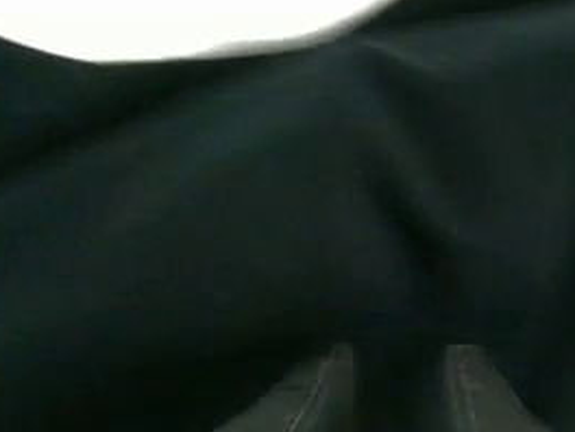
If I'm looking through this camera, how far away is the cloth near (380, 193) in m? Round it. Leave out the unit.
0.16
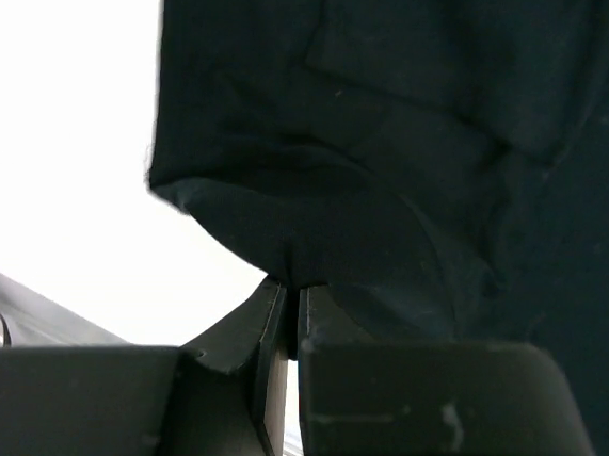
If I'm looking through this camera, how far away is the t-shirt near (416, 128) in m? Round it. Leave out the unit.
0.25
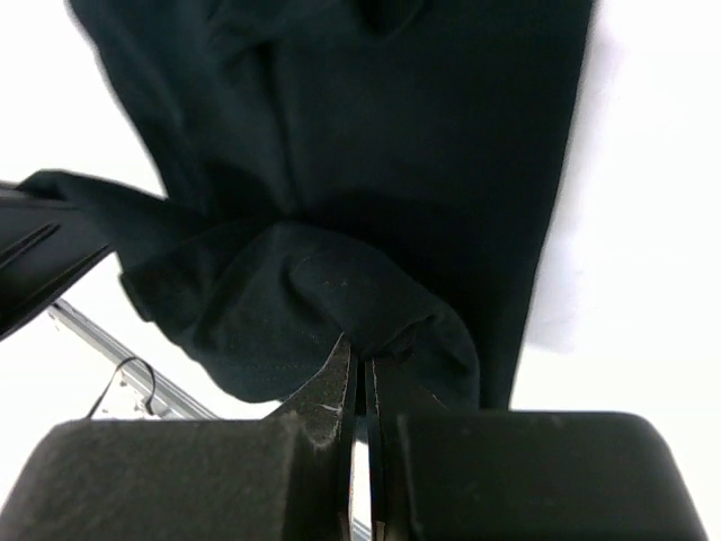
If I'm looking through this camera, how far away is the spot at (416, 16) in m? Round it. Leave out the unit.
0.13
